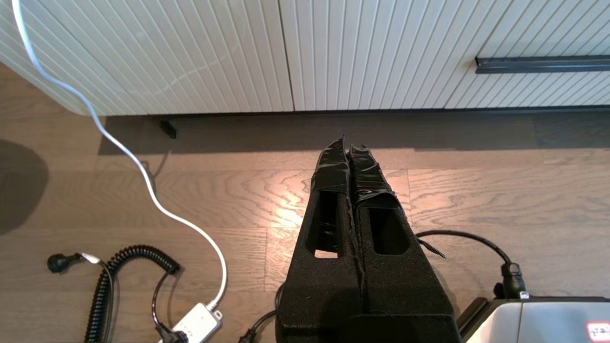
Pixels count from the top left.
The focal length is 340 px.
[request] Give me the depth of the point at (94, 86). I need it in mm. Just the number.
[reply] 614
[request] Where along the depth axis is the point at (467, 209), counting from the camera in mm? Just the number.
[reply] 755
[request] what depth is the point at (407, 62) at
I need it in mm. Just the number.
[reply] 556
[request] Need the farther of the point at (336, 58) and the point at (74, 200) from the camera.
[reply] point at (74, 200)
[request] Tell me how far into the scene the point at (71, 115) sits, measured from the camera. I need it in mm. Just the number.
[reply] 877
